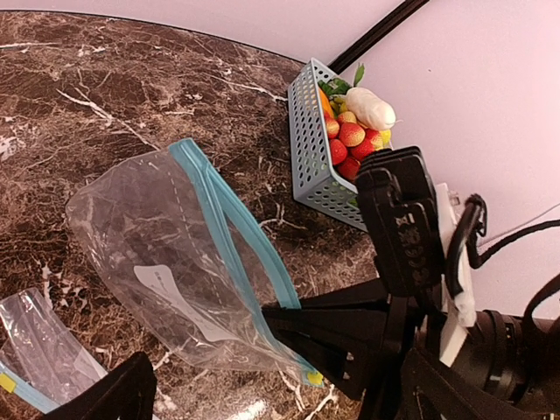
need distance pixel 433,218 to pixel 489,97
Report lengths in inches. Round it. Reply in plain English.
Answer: Just about 27 inches.
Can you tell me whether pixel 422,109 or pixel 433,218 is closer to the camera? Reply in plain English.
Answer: Pixel 433,218 is nearer.
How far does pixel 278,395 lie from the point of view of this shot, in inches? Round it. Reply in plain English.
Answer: Somewhere near 11 inches.
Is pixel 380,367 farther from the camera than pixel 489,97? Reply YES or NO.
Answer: NO
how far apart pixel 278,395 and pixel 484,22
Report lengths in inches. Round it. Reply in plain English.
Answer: Best guess: 33 inches.
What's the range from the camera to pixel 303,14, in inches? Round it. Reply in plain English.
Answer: 22 inches.
